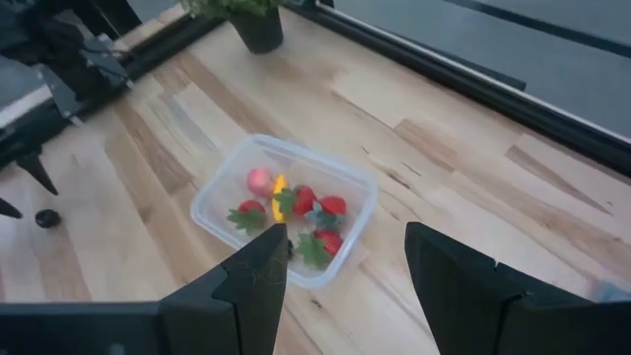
Please say distance from gripper finger tip until the pink fruit. roughly 10.6 inches
Please say distance from gripper finger tip until the red strawberry seen at 327,236. roughly 8.1 inches
